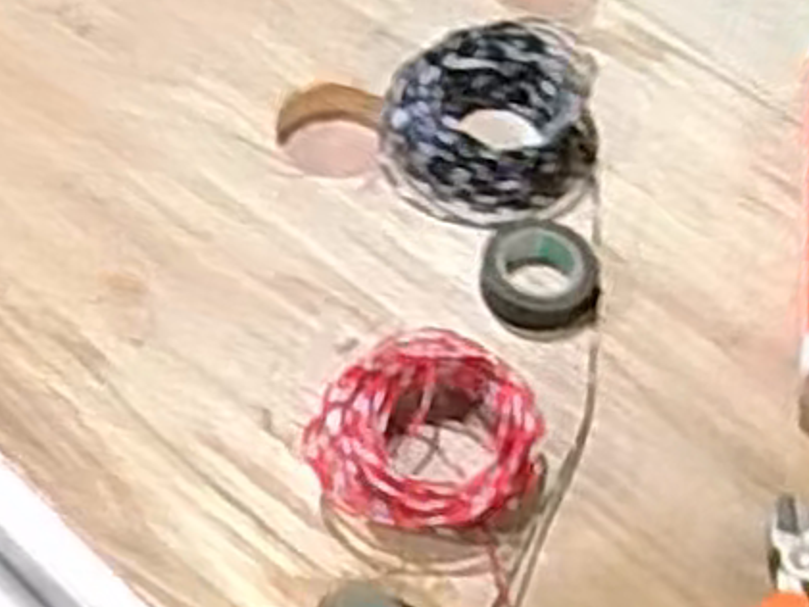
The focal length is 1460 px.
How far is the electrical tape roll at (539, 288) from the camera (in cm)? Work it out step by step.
Edges: (478, 280), (601, 280)
Actual size ~ 5.5 cm
Size in the image = 601 - 478 = 123 px
Distance = focal length * actual size / size in the image = 1460 * 5.5 / 123 = 65.3 cm
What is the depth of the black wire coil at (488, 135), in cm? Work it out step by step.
Edges: (377, 122), (596, 122)
Actual size ~ 10.2 cm
Size in the image = 596 - 377 = 219 px
Distance = focal length * actual size / size in the image = 1460 * 10.2 / 219 = 68.0 cm
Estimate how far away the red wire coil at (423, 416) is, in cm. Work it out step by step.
Edges: (302, 434), (545, 434)
Actual size ~ 9.9 cm
Size in the image = 545 - 302 = 243 px
Distance = focal length * actual size / size in the image = 1460 * 9.9 / 243 = 59.5 cm
